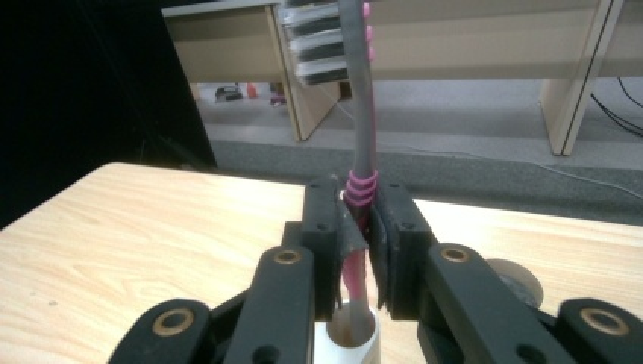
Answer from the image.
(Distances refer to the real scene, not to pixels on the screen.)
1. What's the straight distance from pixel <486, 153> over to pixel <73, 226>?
56.6 in
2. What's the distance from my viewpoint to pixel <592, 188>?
46.4 in
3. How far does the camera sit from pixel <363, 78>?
2.8 in
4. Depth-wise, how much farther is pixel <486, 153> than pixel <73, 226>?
40.2 in
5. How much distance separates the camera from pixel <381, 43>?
50.6 in
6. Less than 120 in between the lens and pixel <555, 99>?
yes
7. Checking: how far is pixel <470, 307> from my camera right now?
2.2 in
